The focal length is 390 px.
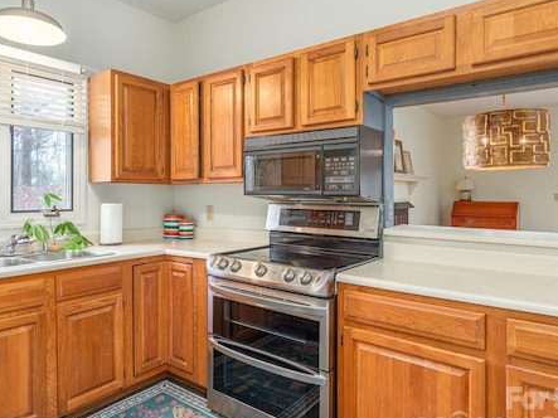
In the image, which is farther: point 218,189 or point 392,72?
point 218,189

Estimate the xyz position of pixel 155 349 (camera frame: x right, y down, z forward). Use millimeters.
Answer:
(-819, 922, 2536)

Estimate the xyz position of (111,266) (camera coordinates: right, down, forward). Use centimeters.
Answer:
(-100, 34, 225)

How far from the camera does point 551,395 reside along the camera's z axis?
147 cm

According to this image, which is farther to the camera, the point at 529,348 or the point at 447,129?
the point at 447,129

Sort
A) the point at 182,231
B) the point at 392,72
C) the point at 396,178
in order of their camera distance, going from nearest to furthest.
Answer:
the point at 392,72 < the point at 396,178 < the point at 182,231

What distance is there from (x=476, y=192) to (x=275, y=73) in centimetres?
135

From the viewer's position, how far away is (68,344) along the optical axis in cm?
205

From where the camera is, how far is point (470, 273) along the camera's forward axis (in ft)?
6.46

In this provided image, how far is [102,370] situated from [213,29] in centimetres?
271

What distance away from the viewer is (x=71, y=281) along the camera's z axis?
204cm

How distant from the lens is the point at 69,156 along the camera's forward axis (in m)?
2.68

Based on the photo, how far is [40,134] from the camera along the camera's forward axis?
2.51m

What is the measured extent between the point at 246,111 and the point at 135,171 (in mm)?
910

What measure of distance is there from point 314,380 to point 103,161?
1.92 m

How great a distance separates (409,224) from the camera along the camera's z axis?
2.46 metres

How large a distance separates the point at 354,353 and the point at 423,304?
1.32 ft

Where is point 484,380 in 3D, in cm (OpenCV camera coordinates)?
(75, 63, 158)

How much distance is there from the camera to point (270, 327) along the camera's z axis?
2047 millimetres

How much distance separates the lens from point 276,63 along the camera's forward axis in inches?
94.4

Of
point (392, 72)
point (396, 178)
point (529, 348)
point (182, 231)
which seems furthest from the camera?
point (182, 231)

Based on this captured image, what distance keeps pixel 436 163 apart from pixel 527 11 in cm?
89

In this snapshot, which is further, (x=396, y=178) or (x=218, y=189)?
(x=218, y=189)
